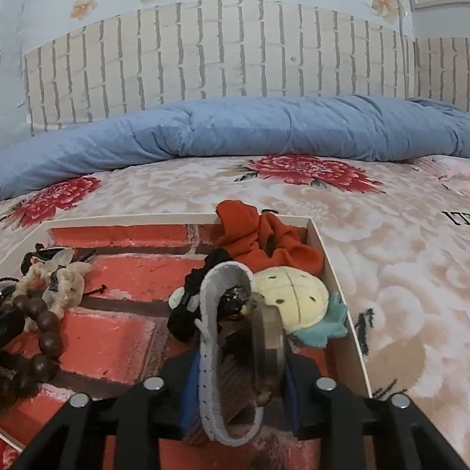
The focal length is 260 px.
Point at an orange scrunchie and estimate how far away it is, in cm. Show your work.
Location: (250, 234)
Opposite edges: (217, 214), (315, 275)
Size in pixels = √((315 - 217)² + (275 - 214)²) = 115 px
Real size ≈ 8.9 cm
Distance = focal length × real size / size in pixels = 260 × 8.9 / 115 = 20.1 cm
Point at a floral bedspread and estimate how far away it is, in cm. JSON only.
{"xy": [454, 284], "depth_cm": 19.1}
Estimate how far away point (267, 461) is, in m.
0.102
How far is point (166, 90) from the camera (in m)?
0.788
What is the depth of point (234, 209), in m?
0.201
